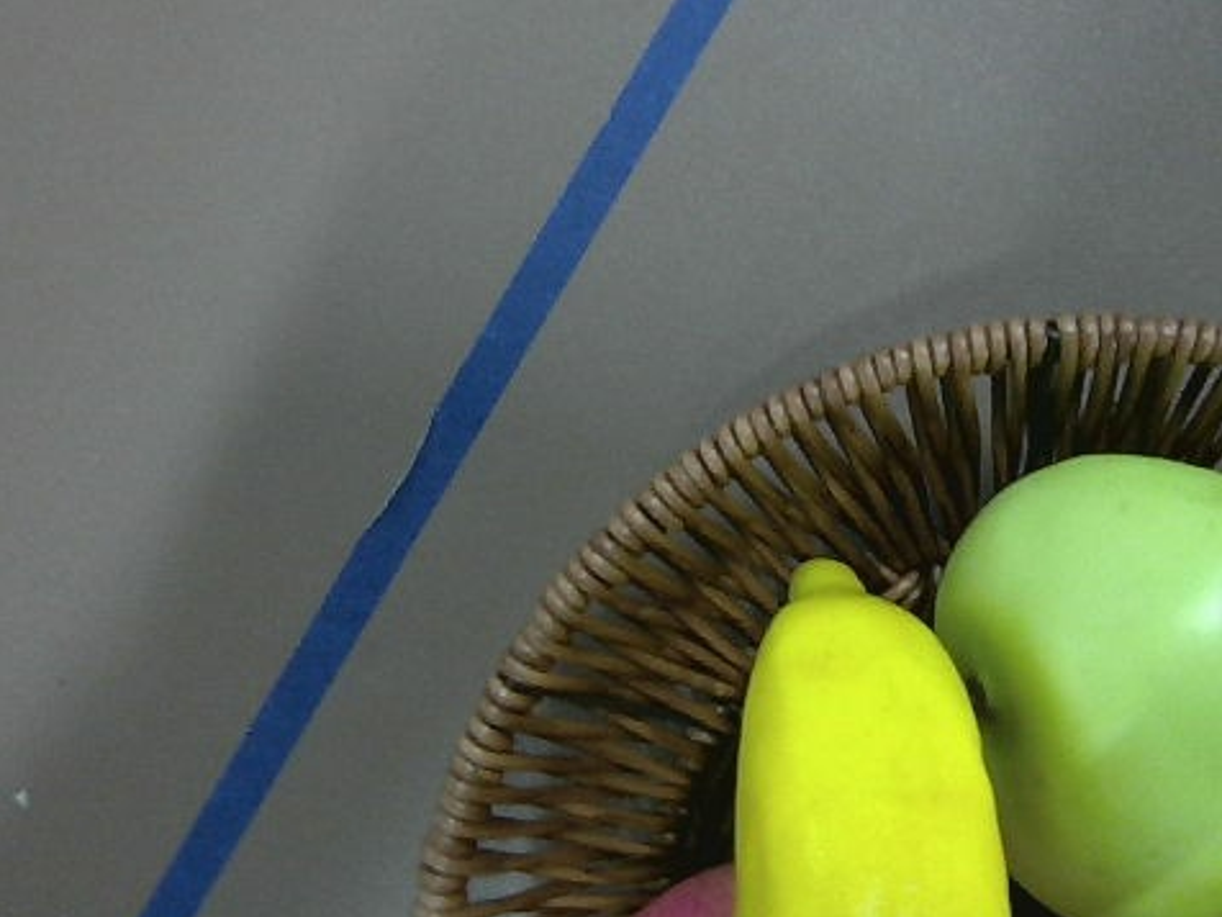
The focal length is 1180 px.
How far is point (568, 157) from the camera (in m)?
0.241
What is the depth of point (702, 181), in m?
0.240
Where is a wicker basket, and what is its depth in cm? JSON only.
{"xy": [586, 794], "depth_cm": 21.8}
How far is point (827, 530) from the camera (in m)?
0.217
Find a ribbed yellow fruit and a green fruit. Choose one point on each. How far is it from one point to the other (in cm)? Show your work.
Ribbed yellow fruit: at (871, 915), depth ≈ 13.4 cm
Green fruit: at (1192, 689), depth ≈ 16.5 cm
Gap across the image ≈ 5.1 cm
Depth gap = 16.5 − 13.4 = 3.1 cm
Distance = √(gap across the image² + depth gap²) = √(5.1² + 3.1²) = 6.0 cm
